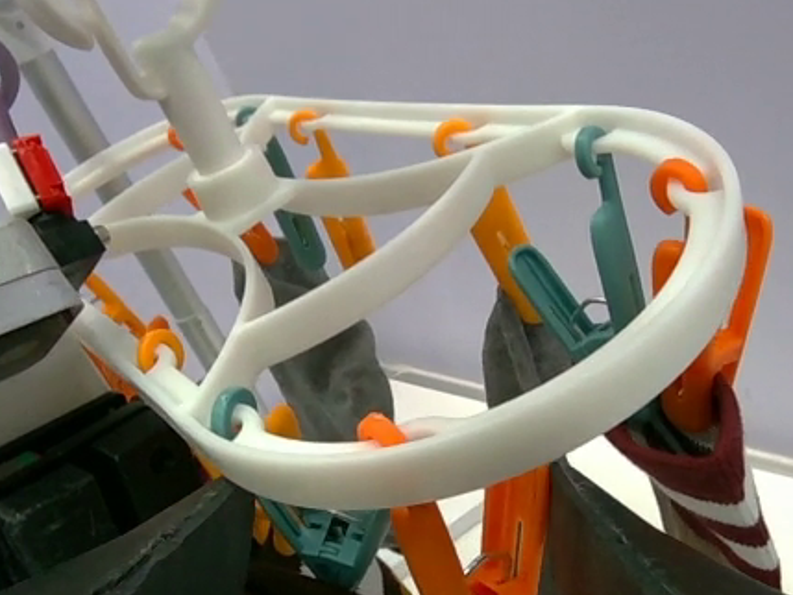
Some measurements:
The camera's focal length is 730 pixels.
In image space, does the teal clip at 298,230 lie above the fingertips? Yes.
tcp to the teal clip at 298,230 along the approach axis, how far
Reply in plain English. Projected onto the approach axis, the distance from the fingertips to the teal clip at 298,230 comes to 89 mm.
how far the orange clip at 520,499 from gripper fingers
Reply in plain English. Measured at the fingertips, my distance to the orange clip at 520,499 is 26 mm.
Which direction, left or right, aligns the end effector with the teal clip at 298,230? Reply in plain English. With respect to the fingers, the teal clip at 298,230 is located on the left.
